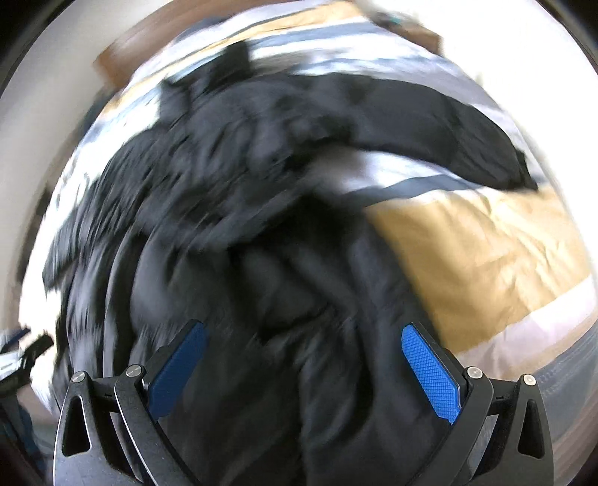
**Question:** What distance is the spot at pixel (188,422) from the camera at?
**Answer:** Estimated at 12.1 centimetres.

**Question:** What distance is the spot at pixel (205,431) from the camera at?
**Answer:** Estimated at 12.0 centimetres.

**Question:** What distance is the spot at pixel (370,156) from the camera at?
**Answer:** Estimated at 27.1 centimetres.

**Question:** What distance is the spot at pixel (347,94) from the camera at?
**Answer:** Estimated at 26.6 centimetres.

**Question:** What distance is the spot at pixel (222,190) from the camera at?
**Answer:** Estimated at 22.3 centimetres.

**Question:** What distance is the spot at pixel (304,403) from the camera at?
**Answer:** Estimated at 14.2 centimetres.

